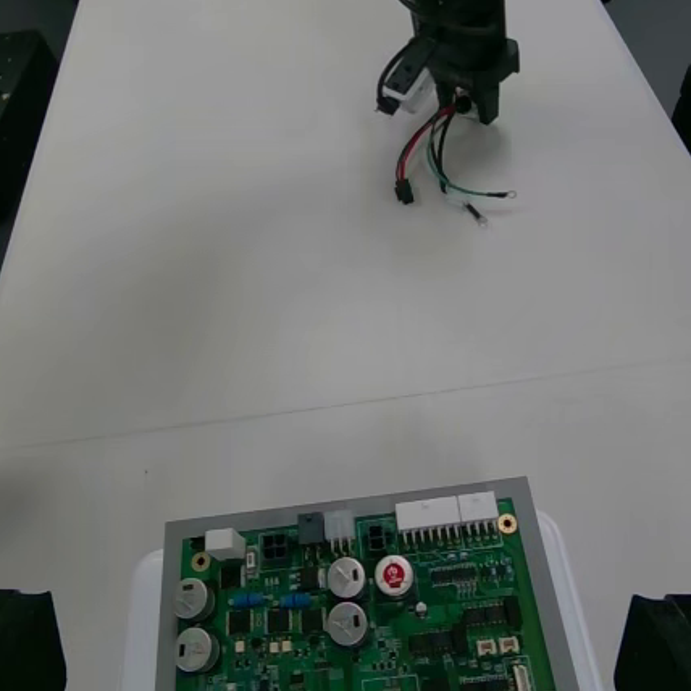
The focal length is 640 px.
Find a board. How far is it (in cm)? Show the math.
Position in the image: (446, 678)
Edges: (178, 673), (547, 656)
Span in pixels = √((547 − 178)² + (673 − 656)²) = 369 px
Real span ≈ 17.3 cm
Distance = focal length × real span ÷ span in pixels = 640 × 17.3 ÷ 369 = 30.0 cm
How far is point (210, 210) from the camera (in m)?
0.67
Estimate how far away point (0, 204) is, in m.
1.87
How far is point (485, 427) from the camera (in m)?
0.49
